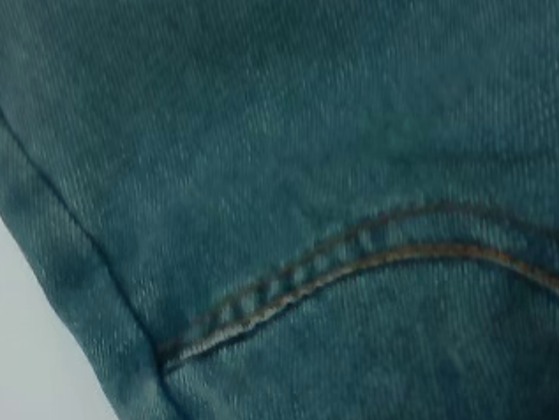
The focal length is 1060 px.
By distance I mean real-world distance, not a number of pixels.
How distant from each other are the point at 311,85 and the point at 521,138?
0.045 meters

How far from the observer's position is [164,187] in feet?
0.746

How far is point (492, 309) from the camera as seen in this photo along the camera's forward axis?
0.207 metres

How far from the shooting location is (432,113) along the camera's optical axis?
219mm

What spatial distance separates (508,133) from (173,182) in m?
0.070

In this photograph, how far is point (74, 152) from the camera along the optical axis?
23.3 centimetres

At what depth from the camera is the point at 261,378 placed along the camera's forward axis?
0.214m

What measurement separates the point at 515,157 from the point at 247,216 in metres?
0.056

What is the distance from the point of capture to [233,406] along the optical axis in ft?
0.701

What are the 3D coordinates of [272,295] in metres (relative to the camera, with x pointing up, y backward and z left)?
(-0.018, -0.218, 0.001)

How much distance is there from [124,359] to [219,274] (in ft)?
0.089

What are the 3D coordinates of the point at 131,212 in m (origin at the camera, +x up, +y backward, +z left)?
(-0.001, -0.228, 0.032)

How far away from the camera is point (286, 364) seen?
0.213 m

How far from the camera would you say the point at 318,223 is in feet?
0.725

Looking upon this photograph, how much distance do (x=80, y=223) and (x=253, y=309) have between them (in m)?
0.044

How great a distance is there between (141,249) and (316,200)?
3.9 cm

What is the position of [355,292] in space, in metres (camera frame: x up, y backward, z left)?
(-0.016, -0.213, -0.015)

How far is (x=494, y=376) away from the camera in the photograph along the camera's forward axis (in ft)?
0.671
